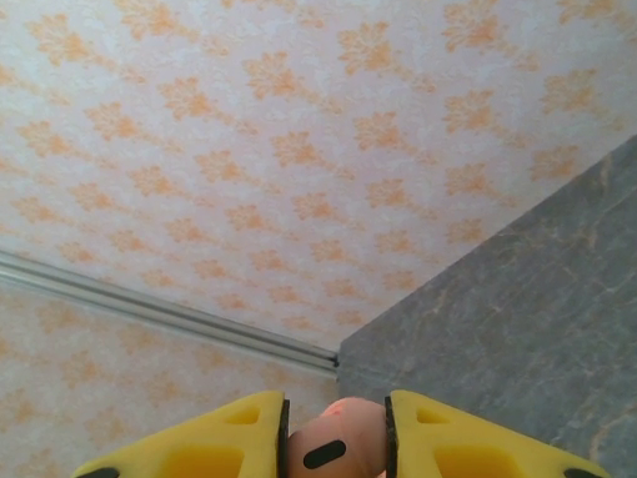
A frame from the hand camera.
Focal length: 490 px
Distance of pixel (446,417) relative to pixel (478,406)?
1: 2.7 inches
2: 10.5 inches
3: 5.3 inches
4: 20.6 inches

4

Check if pixel (478,406) is closer to camera than pixel (627,252).
1: No
2: Yes

1

Tell me the distance from the viewpoint to pixel (340,288).
1: 94.8 inches
2: 44.0 inches
3: 64.6 inches
4: 30.0 inches

4

